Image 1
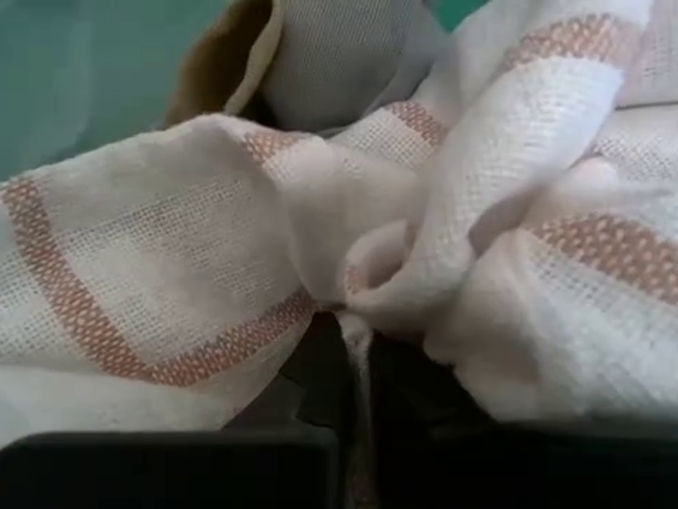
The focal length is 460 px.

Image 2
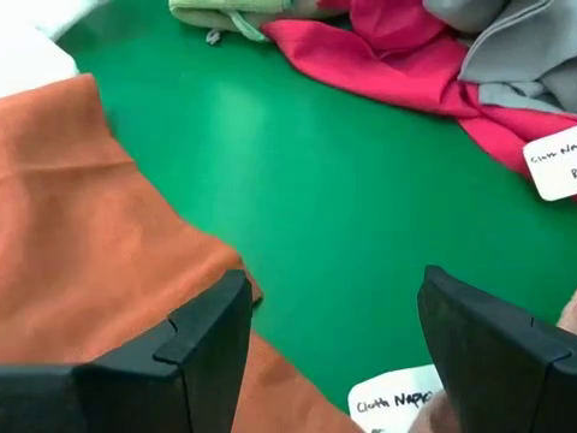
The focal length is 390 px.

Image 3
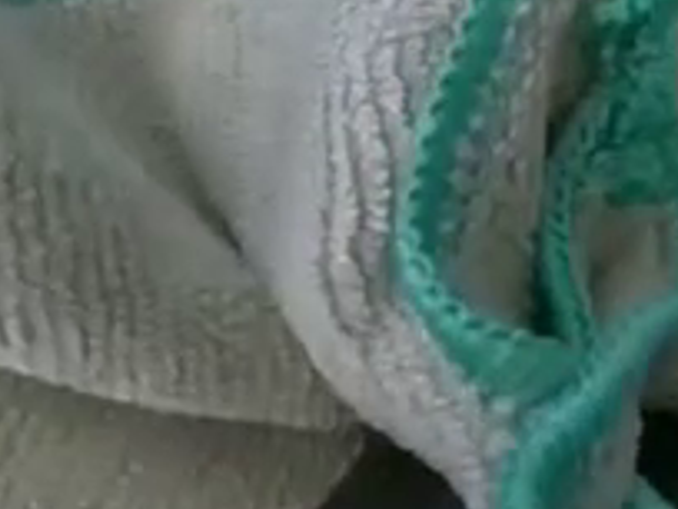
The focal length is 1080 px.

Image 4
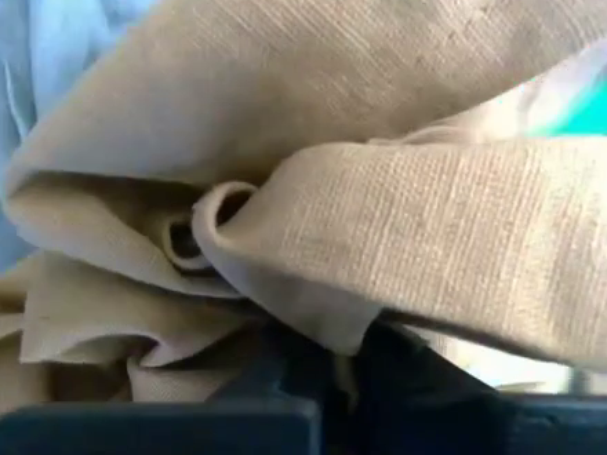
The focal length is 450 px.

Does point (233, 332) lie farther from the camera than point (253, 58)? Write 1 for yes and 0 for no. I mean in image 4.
1
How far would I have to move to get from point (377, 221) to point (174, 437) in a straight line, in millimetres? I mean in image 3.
The distance is about 31 mm.
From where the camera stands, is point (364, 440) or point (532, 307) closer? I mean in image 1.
Looks like point (532, 307).
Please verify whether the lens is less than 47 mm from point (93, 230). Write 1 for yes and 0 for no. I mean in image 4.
0
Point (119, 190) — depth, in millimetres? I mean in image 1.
Approximately 92 mm.
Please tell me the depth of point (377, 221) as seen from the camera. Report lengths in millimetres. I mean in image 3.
85 mm.
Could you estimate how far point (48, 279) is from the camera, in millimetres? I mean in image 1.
Somewhere near 90 mm.
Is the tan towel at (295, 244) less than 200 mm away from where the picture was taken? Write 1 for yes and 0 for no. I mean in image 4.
1
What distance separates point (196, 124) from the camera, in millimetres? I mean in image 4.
It's 79 mm away.
